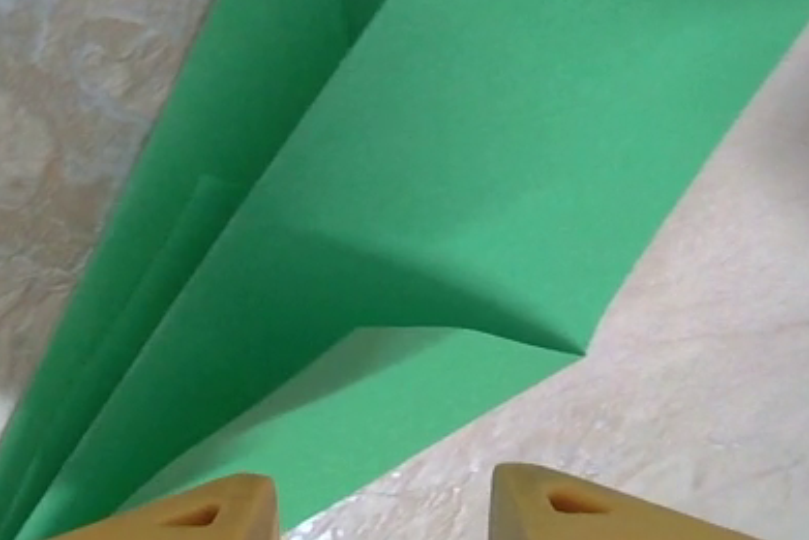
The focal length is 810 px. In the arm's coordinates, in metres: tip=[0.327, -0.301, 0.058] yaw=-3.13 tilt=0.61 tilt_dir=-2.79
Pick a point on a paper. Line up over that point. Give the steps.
Paper: pixel (483, 166)
Where the gripper would land: (314, 444)
Gap right in the image ≈ 0.030 m
Gap up in the image ≈ 0.033 m
Image right, in the arm's axes = (cos(yaw), sin(yaw)) = (cos(-3.13), sin(-3.13)) = (-1.000, -0.012)
Image up, in the arm's axes = (-sin(yaw), cos(yaw)) = (0.012, -1.000)
Move = gap right · image right + gap up · image up = 0.030 · (-1.000, -0.012) + 0.033 · (0.012, -1.000) = (-0.030, -0.033) m
New position = tip + move = (0.327, -0.301) + (-0.030, -0.033) = (0.297, -0.334) m
Distance to move = √((-0.030)² + (-0.033)²) = 0.045 m
Lined up to begin with (within 0.02 m)? 0.045 ≥ 0.02, so no
